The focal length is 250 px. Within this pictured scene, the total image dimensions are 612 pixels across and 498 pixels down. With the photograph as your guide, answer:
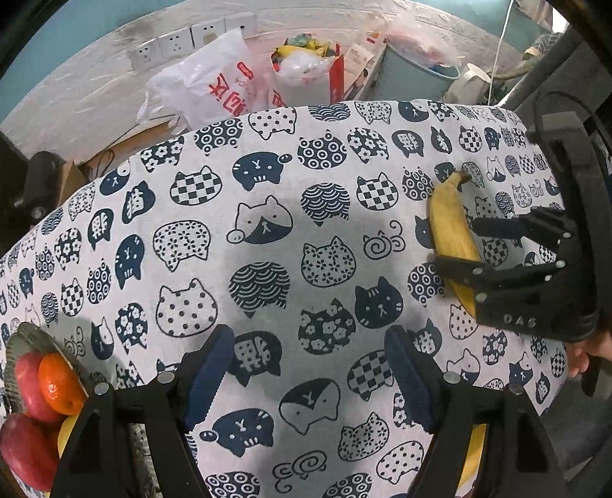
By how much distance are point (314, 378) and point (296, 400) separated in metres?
0.02

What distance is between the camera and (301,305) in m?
0.16

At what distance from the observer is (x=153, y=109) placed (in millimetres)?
429

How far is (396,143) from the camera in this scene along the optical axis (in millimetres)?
216

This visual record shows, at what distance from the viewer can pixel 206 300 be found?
0.485ft

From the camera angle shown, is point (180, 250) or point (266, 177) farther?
point (266, 177)

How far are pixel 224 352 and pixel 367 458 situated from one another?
142 mm

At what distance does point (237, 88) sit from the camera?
48.7cm

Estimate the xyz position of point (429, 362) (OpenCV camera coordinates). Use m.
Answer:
(0.046, 0.042, 0.076)

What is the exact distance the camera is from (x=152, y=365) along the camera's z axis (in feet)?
0.41

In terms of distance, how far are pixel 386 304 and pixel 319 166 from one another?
124 mm

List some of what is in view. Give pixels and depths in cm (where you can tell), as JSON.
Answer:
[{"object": "orange", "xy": [59, 385]}, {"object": "bowl", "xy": [25, 333]}, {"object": "blue bin", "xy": [413, 76], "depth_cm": 50.3}]

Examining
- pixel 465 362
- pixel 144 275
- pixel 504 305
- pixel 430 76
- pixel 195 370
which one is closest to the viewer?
pixel 195 370

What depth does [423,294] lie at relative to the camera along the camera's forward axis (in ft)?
0.60

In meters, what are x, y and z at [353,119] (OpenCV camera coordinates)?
(0.044, -0.121, 0.205)

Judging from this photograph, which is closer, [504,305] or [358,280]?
[504,305]

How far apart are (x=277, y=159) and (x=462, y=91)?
95.1 cm

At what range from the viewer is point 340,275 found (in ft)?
0.58
